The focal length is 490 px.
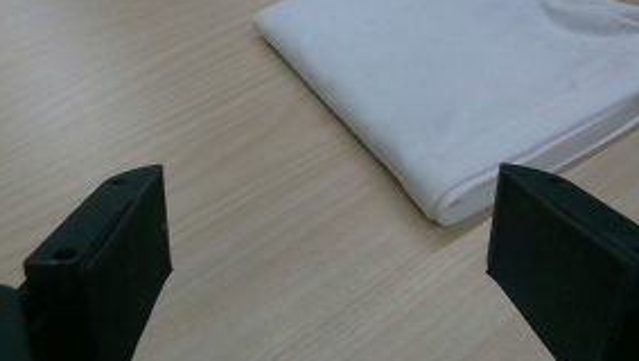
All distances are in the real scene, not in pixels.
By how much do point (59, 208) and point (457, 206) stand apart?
187 millimetres

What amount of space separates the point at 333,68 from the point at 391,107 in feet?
0.14

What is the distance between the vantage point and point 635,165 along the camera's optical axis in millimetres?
245

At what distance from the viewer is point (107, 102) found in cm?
28.4

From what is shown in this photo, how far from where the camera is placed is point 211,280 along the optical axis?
0.21 metres

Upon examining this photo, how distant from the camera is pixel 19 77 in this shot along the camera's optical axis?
0.30 m

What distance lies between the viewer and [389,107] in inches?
9.66

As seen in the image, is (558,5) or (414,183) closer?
(414,183)

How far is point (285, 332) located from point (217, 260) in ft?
0.15

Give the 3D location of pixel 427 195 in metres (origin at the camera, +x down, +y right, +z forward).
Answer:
(0.006, 0.046, 0.214)

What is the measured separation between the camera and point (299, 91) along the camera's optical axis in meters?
0.29

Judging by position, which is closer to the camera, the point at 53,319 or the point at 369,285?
the point at 53,319

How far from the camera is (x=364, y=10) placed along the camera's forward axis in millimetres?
300

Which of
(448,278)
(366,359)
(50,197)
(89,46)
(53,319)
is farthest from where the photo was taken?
(89,46)

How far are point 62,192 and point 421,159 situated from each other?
17.6 centimetres

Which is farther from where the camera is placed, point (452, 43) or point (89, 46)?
point (89, 46)

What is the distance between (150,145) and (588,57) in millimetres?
239

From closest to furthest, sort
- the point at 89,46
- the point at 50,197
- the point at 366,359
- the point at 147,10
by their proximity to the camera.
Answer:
the point at 366,359 < the point at 50,197 < the point at 89,46 < the point at 147,10

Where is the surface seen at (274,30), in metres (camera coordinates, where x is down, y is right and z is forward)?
(-0.094, -0.028, 0.302)

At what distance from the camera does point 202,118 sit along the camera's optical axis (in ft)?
0.90

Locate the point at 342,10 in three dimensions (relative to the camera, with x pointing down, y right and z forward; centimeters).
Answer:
(-10.6, 1.4, 30.1)

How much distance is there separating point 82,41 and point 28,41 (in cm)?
4.0

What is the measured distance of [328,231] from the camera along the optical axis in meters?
0.22
